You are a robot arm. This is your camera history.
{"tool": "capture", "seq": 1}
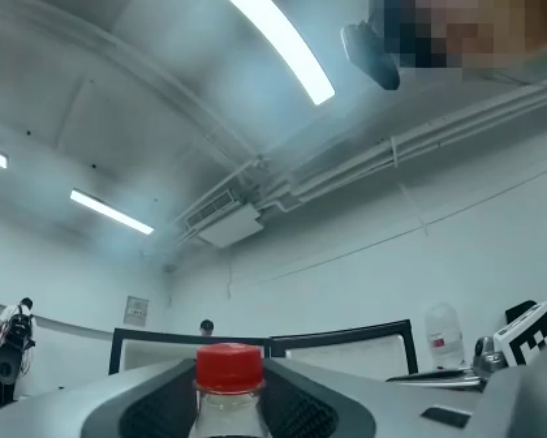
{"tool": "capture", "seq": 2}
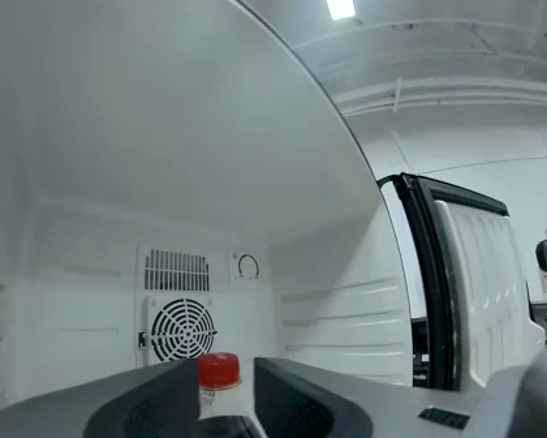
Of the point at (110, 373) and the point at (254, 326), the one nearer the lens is the point at (110, 373).
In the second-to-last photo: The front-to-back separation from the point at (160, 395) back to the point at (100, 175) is 219 cm.
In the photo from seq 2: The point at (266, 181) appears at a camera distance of 19 cm.
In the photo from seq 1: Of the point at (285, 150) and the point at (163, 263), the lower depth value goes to the point at (285, 150).
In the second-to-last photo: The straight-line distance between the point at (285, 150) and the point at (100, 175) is 265 cm.
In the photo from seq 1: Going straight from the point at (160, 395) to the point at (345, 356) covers 55 cm.
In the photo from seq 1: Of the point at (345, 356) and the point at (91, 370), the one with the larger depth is the point at (91, 370).
